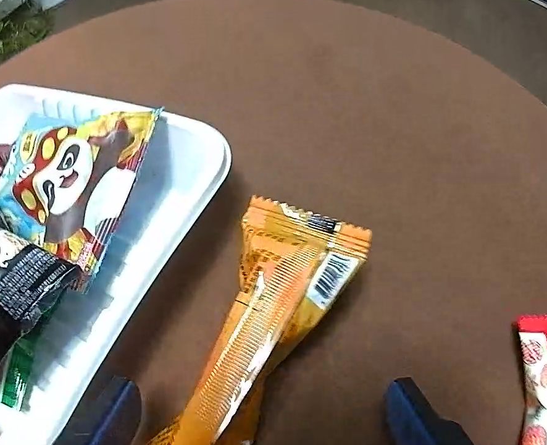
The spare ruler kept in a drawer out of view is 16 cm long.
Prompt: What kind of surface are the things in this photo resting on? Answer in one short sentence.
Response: They are resting on a brown surface with a curved edge, like a round tabletop.

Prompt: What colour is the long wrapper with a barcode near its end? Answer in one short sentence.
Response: The wrapper is orange.

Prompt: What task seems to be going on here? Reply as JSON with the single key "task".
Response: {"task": "picking up wrapped packets and putting them in a tray"}

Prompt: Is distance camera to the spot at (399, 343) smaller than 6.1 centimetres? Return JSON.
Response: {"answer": false}

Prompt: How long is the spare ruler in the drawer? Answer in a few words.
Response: 16 cm

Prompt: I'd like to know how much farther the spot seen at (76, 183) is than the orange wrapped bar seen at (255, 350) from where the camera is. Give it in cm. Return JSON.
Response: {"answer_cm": 4.8}

